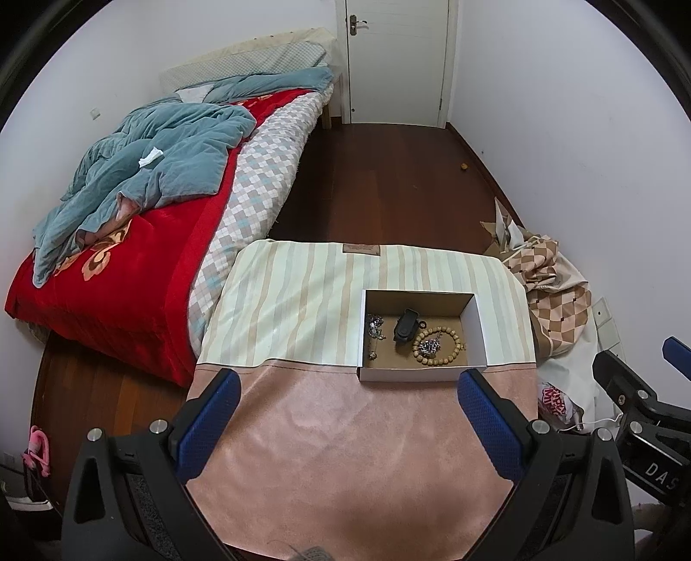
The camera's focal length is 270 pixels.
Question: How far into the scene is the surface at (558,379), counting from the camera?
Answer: 23.2in

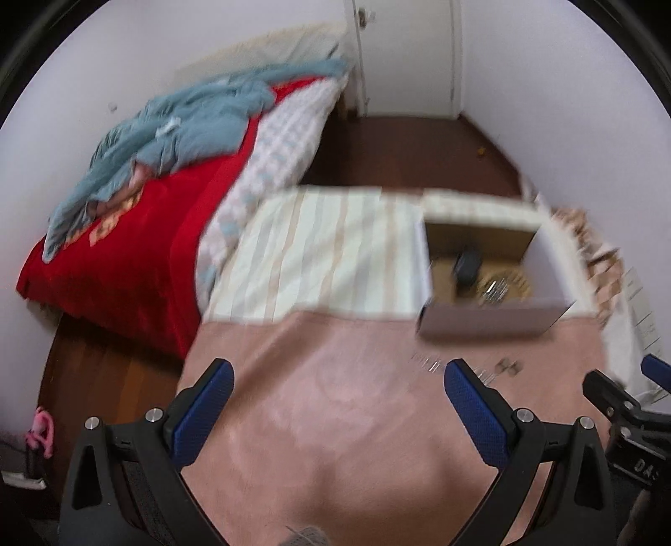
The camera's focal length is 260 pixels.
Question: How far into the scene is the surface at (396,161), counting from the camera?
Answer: 53.1in

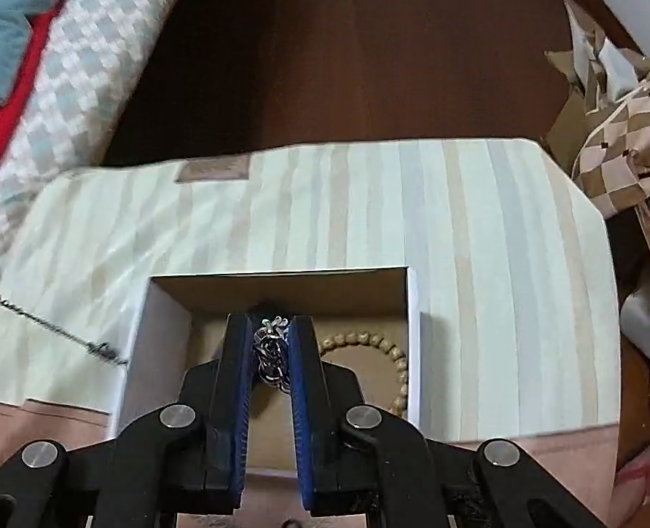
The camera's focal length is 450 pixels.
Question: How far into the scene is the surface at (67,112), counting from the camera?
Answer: 20.6in

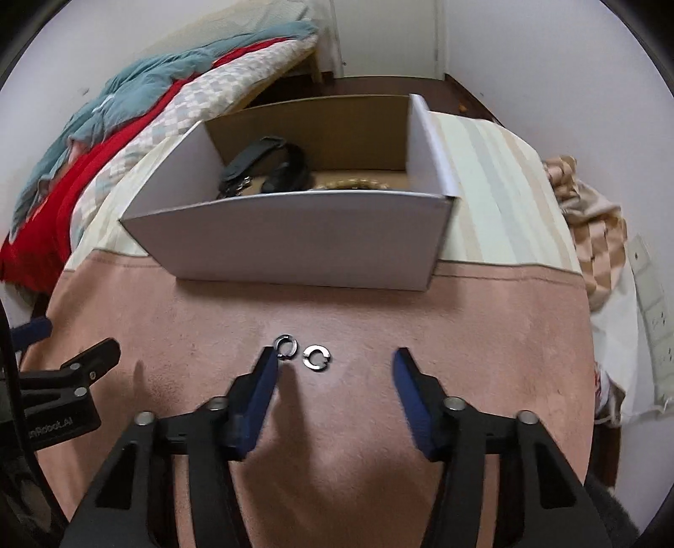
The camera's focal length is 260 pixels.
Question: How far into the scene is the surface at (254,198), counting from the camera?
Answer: 3.8in

